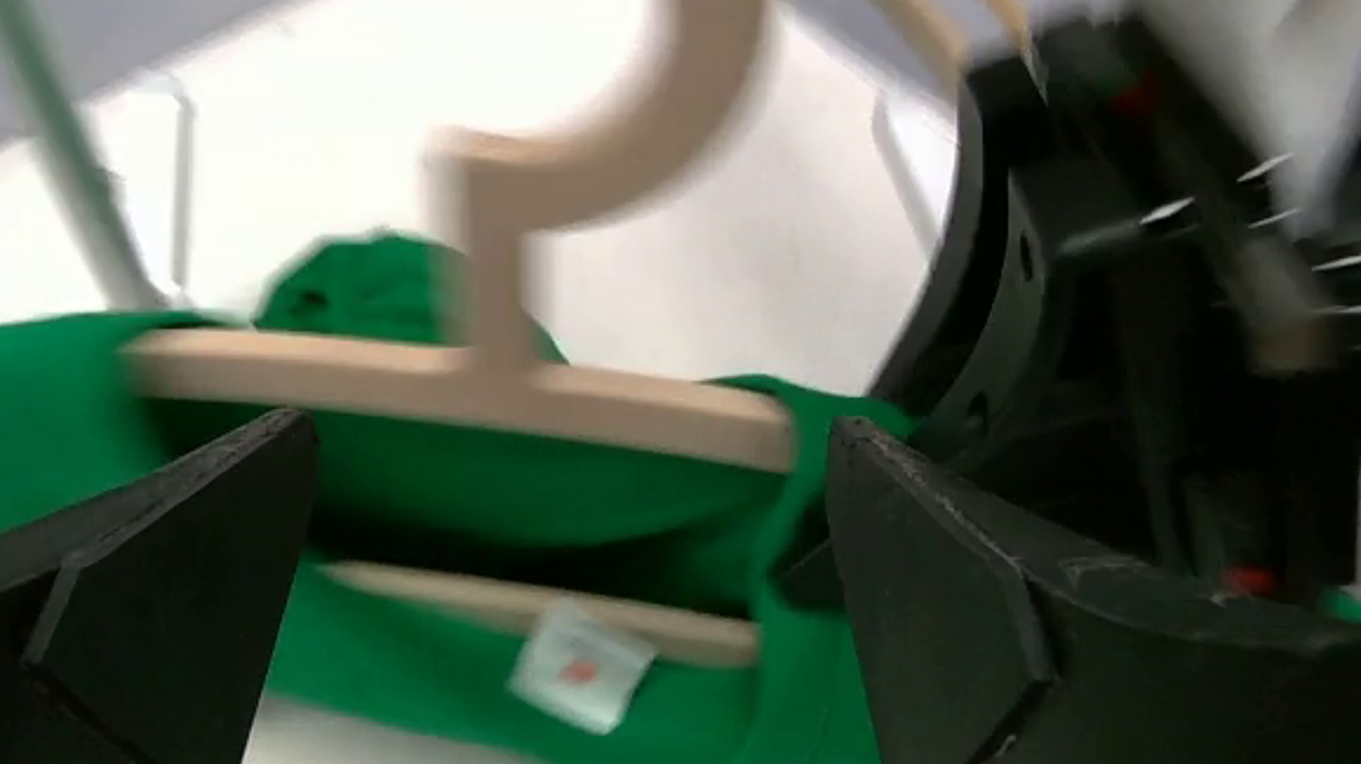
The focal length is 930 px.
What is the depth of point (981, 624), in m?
0.087
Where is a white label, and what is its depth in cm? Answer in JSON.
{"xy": [581, 668], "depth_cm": 23.3}
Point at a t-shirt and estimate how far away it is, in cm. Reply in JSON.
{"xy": [1, 426], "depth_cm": 18.9}
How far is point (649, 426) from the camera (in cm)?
18.9
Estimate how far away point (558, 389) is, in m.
0.185
